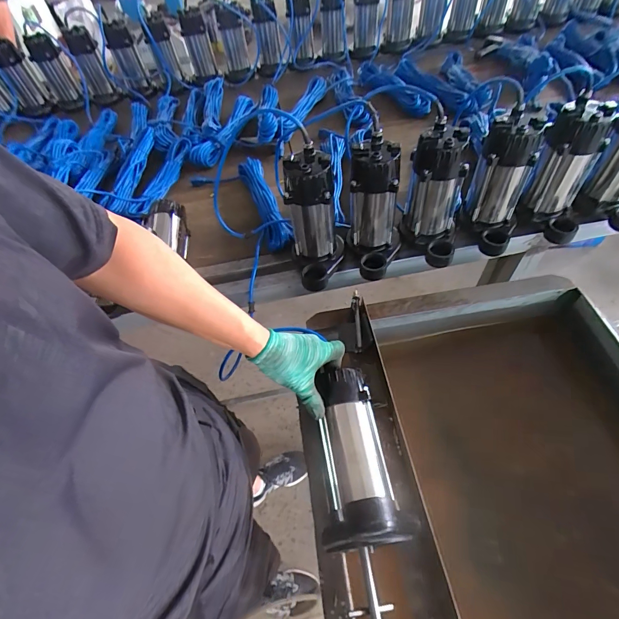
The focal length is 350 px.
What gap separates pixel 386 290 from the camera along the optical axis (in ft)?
3.327

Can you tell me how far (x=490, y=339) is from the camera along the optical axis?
0.794m

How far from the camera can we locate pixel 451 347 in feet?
2.606

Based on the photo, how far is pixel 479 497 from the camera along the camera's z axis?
0.644m

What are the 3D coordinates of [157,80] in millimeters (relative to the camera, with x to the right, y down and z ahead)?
(-640, -962, 1476)

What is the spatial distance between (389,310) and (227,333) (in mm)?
377

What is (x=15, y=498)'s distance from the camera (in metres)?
0.178

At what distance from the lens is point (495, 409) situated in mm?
711

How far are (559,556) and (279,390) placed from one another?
94.0 cm

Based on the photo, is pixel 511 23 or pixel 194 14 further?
pixel 511 23

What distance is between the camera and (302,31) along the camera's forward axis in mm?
1462

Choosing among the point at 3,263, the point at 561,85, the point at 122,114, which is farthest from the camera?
the point at 122,114

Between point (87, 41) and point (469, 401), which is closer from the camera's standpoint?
point (469, 401)

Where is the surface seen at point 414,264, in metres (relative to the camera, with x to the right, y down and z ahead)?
(0.238, -0.102, 0.799)

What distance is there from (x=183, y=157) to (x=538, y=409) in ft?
3.808

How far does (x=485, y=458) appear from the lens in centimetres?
66.8

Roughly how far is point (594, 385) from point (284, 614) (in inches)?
41.84

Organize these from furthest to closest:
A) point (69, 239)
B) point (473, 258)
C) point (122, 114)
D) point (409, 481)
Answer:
1. point (122, 114)
2. point (473, 258)
3. point (409, 481)
4. point (69, 239)

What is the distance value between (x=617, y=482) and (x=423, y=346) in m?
0.389

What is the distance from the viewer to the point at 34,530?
18.3 centimetres

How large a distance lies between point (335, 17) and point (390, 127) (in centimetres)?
56.0

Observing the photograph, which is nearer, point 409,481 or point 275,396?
point 409,481

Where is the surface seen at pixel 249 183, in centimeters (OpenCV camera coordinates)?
(-16.7, -35.3, 98.2)
